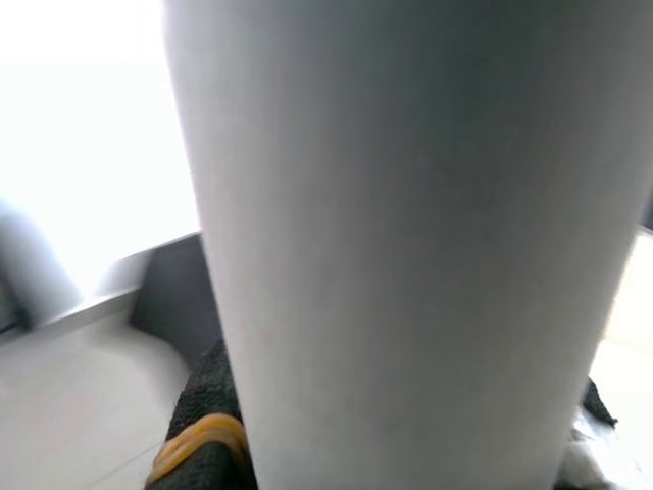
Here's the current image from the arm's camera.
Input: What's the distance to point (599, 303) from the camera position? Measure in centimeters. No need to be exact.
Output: approx. 5 centimeters
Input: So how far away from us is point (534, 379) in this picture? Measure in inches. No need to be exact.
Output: approx. 2 inches
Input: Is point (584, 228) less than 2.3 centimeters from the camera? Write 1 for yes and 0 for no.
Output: 0
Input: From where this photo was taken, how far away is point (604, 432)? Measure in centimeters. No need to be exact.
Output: approx. 6 centimeters
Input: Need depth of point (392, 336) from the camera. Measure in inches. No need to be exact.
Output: approx. 2 inches
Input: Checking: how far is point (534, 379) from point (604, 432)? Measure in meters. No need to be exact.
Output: approx. 0.02 meters
